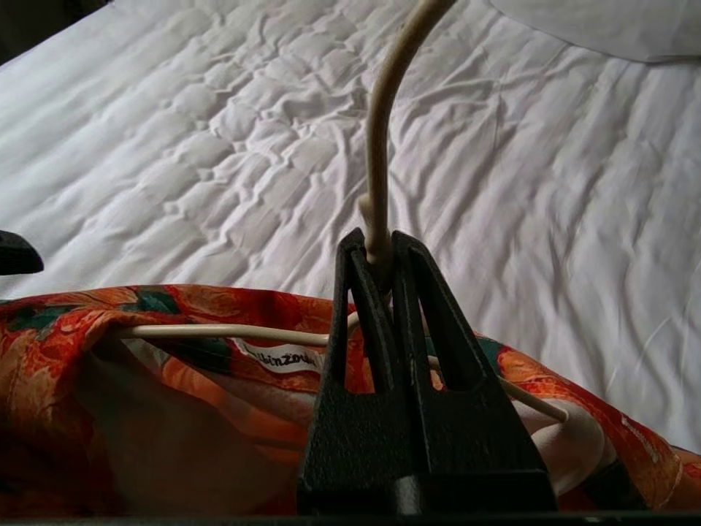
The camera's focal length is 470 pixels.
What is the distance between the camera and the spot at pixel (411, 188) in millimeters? 582 mm
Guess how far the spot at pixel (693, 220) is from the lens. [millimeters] 565 mm
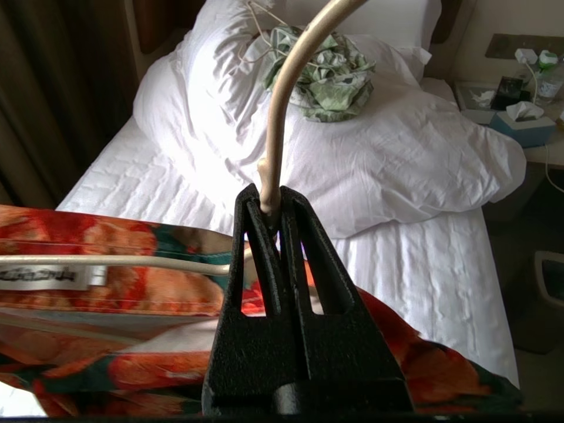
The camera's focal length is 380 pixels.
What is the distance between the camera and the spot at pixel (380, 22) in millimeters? 1258 mm
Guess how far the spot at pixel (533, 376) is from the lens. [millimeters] 1371 mm
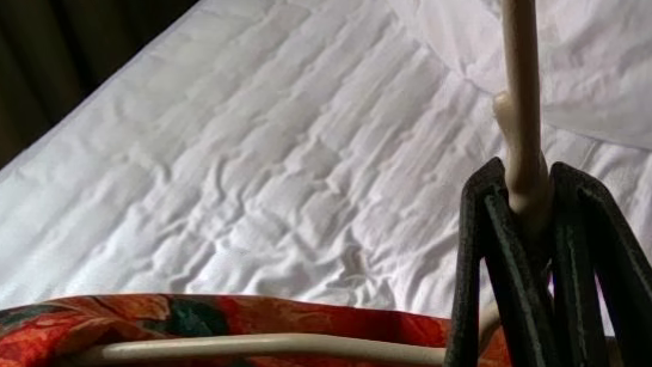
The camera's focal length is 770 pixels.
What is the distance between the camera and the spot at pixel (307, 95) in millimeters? 1112 mm
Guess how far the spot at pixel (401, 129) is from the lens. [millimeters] 1043 mm
